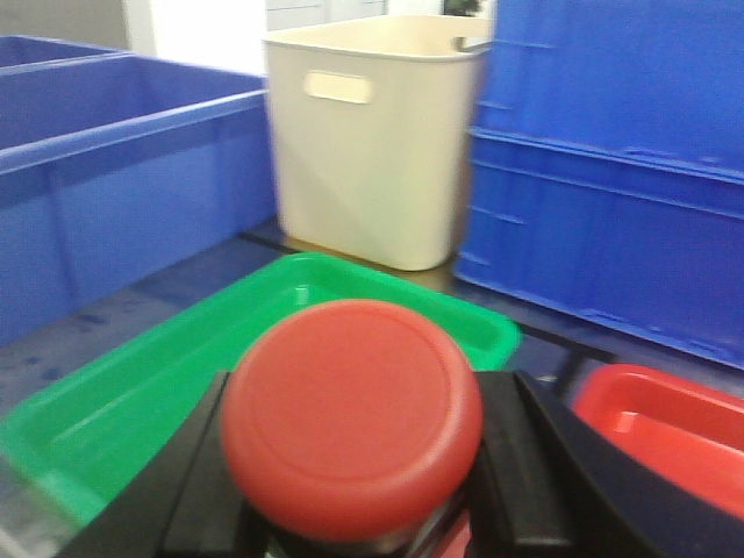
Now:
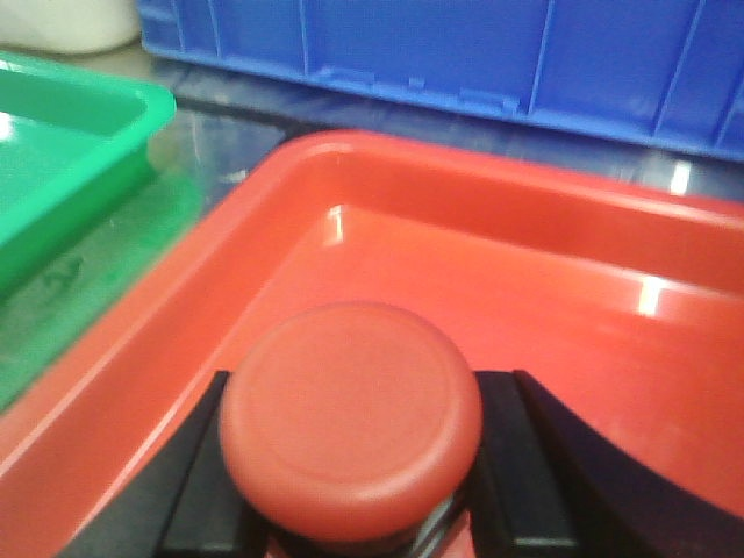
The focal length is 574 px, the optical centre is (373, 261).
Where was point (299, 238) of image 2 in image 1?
[611, 428]
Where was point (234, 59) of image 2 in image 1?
[520, 292]
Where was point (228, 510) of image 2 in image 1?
on the gripper
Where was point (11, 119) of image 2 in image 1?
hidden
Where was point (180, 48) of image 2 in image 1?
[481, 278]
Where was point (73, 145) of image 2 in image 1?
hidden
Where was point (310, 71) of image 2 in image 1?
[577, 308]
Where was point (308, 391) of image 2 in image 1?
moved
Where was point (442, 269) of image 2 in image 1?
[707, 462]
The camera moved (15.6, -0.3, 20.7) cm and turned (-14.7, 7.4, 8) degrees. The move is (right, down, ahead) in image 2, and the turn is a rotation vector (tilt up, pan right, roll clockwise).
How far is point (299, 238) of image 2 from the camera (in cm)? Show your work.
Same point in image 1: (611, 428)
Lens distortion: small
Without the rotation = (611, 428) rotated by (14.7, -7.4, -8) degrees = (531, 246)
Disparity in x = 531 - 299 = 232 px
Pixels from centre = 531 - 373 = 158 px
Depth = (focal length × move right - pixels from centre × move ahead) / disparity = (574 × 15.6 - 158 × 20.7) / 232 = (8954.4 - 3270.6) / 232 = 5683.8 / 232 = 24.5 cm
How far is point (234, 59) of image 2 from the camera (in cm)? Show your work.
Same point in image 1: (520, 292)
Lens distortion: small
Without the rotation = (520, 292) rotated by (14.7, -7.4, -8) degrees = (438, 129)
Disparity in x = 438 - 234 = 204 px
Pixels from centre = 438 - 373 = 65 px
Depth = (focal length × move right - pixels from centre × move ahead) / disparity = (574 × 15.6 - 65 × 20.7) / 204 = (8954.4 - 1345.5) / 204 = 7608.9 / 204 = 37.3 cm
